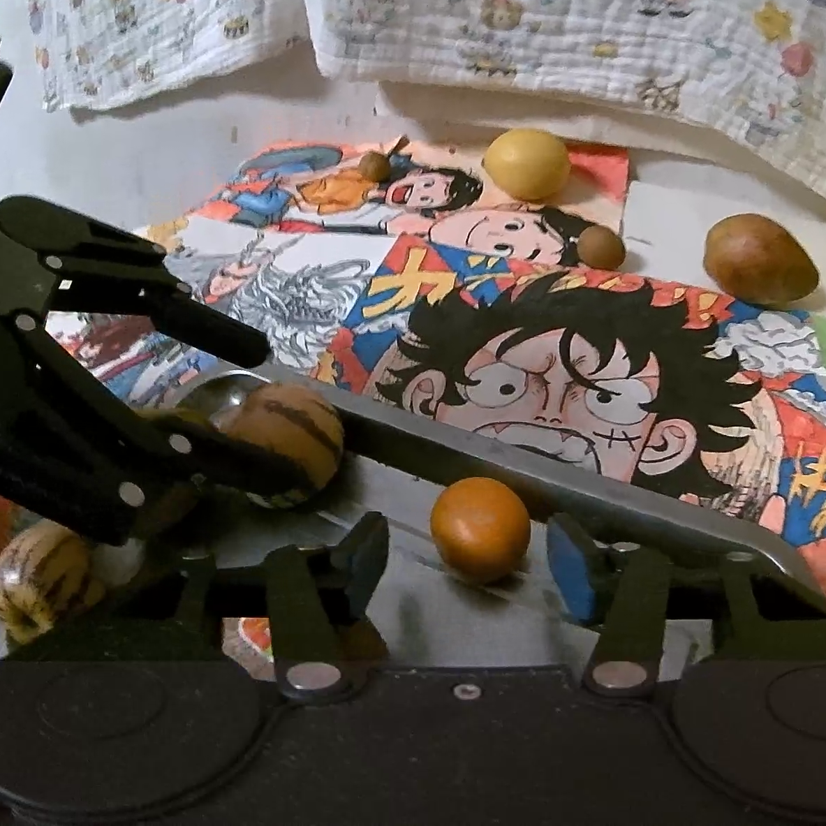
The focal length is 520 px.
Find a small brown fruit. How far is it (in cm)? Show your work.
Position in the image: (599, 247)
Opposite edges: (576, 244), (626, 250)
Span in pixels = sqrt((626 - 576)^2 + (250 - 244)^2) = 50 px
Physical span: about 3.0 cm
Depth = focal length * physical span / span in pixels = 520 * 3.0 / 50 = 31.2 cm
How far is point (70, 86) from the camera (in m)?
0.450
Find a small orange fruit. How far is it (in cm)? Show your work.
Position in the image: (480, 528)
Opposite edges: (458, 481), (506, 578)
Span in pixels = sqrt((506 - 458)^2 + (578 - 481)^2) = 108 px
Physical span: about 3.7 cm
Depth = focal length * physical span / span in pixels = 520 * 3.7 / 108 = 17.8 cm
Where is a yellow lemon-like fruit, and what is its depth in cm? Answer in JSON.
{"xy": [526, 165], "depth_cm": 34.2}
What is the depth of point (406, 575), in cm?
18.3
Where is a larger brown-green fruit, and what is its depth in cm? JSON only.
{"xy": [760, 261], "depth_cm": 25.1}
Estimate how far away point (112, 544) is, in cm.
10.6
